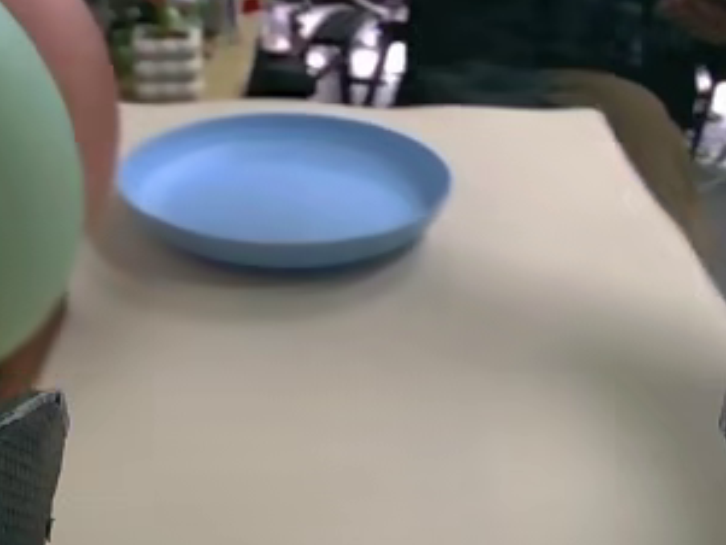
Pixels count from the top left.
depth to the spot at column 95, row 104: 14.6 in
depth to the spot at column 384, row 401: 15.8 in
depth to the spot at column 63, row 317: 17.3 in
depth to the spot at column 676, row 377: 16.9 in
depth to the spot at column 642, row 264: 21.1 in
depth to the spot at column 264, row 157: 25.0 in
